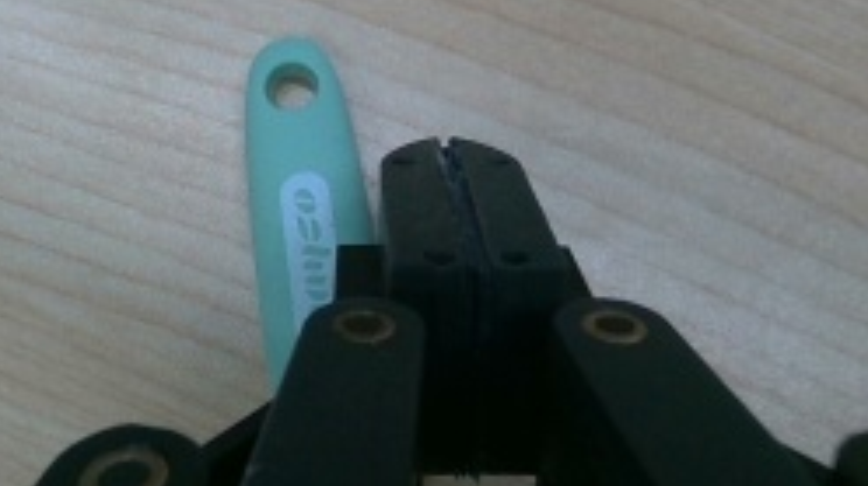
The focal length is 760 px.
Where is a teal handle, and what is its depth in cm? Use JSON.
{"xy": [306, 187], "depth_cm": 11.0}
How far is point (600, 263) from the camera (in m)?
0.115
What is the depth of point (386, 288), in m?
0.078
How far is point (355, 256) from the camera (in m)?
0.085
